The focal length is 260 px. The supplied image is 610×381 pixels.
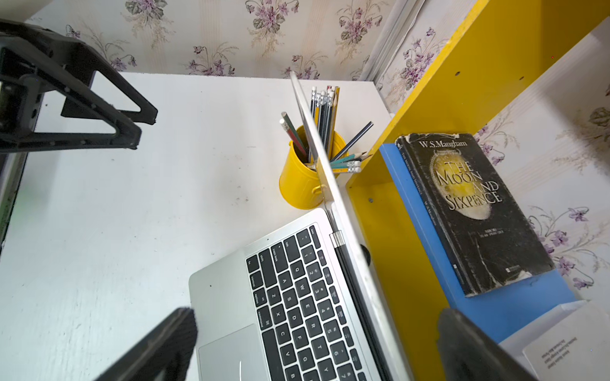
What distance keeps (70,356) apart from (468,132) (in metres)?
0.622

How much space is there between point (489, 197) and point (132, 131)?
0.442 meters

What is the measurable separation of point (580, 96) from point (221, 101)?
60.8 cm

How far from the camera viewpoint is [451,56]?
0.915 ft

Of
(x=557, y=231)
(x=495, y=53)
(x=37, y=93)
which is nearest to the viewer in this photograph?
(x=37, y=93)

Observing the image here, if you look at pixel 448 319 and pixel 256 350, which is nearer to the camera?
pixel 448 319

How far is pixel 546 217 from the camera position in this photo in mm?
419

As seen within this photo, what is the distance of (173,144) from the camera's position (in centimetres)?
46.7

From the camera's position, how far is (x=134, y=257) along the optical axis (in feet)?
1.218

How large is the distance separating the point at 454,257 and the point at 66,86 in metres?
0.393

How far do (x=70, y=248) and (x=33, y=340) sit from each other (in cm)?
9.9

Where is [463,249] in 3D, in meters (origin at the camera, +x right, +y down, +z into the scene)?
(0.196, 0.067, 0.321)

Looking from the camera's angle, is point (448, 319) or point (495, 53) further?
point (495, 53)

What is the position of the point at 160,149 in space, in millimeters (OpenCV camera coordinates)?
(-252, -69, 457)

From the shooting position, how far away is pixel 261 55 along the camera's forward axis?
62.7cm

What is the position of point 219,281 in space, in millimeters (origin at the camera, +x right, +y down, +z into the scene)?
(-109, 108, 343)

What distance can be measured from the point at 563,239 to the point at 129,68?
0.879 m

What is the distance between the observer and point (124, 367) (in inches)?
2.65

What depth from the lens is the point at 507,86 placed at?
1.177 feet

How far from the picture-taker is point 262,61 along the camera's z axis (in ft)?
2.112

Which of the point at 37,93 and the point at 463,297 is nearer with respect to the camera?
the point at 37,93

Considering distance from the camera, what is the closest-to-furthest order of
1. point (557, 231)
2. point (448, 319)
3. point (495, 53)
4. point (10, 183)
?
point (448, 319)
point (495, 53)
point (10, 183)
point (557, 231)

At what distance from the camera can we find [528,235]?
1.174 ft
